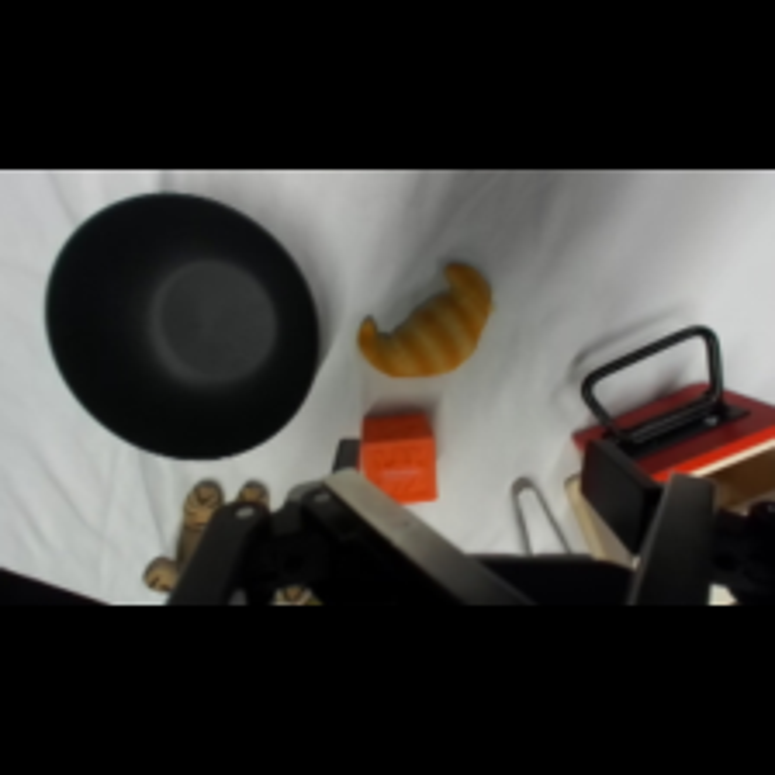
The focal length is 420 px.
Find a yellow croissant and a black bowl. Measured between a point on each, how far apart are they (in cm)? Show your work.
Yellow croissant: at (444, 333), depth ~ 31.5 cm
Black bowl: at (178, 323), depth ~ 32.2 cm
Offset across the image ~ 20.4 cm
Depth offset = 32.2 - 31.5 = 0.7 cm
Total distance = sqrt(offset across the image**2 + depth offset**2) = sqrt(20.4**2 + 0.7**2) = 20.4 cm
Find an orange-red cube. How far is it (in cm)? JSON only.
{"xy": [396, 454], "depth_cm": 32.2}
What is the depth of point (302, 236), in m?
0.314
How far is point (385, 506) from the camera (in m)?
0.098
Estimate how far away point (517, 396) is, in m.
0.361
